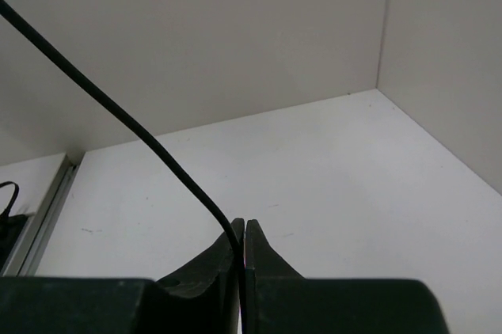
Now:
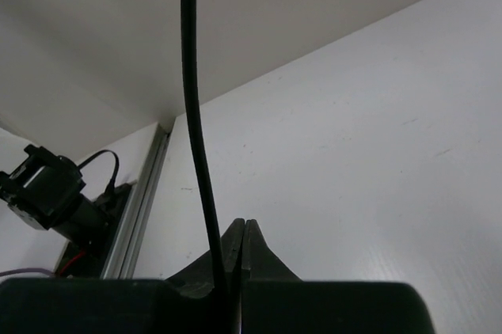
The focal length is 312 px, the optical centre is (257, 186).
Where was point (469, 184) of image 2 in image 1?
[297, 259]
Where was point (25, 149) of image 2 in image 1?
out of view
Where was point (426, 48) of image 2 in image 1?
[297, 144]
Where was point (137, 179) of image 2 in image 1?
[35, 211]
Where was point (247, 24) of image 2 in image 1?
[166, 88]
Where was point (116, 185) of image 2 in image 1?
[11, 215]
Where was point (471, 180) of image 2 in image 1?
[299, 257]
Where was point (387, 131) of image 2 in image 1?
[257, 208]
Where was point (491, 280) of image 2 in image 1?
hidden
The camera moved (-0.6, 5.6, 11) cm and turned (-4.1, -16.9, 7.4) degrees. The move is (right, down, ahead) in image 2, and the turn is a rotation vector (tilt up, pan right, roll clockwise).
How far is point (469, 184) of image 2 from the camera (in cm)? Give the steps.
Same point in image 1: (297, 259)
Lens distortion: small
Corrected for the turn = (297, 259) rotated by (4.1, 16.9, -7.4) degrees = (404, 229)
Parallax in x = 404 - 469 = -65 px
Pixels from centre = 404 - 257 = 147 px
Depth = (focal length × move right - pixels from centre × move ahead) / parallax = (312 × (-0.6) - 147 × 11) / (-65) = (-187.2 - 1617) / (-65) = -1804.2 / (-65) = 27.8 cm
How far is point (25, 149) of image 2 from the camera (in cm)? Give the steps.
Same point in image 1: out of view, so can't triangulate
Estimated depth ≈ 37.5 cm
